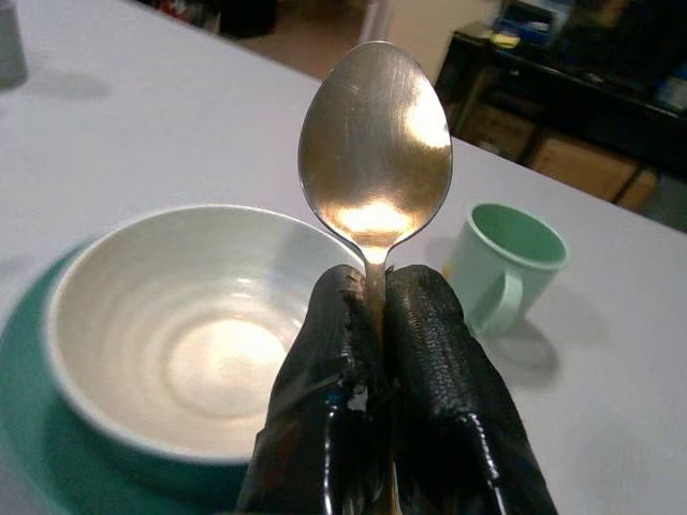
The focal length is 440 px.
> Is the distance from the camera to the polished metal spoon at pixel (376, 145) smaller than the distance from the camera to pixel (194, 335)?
yes
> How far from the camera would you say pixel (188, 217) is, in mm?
Depth: 233 mm.
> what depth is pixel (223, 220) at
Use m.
Maybe 0.24 m.
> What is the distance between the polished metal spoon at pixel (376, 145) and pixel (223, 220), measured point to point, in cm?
Around 15 cm.
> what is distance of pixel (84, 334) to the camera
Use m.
It's 0.19 m away.
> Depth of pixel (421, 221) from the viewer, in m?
Roughly 0.11 m from the viewpoint.
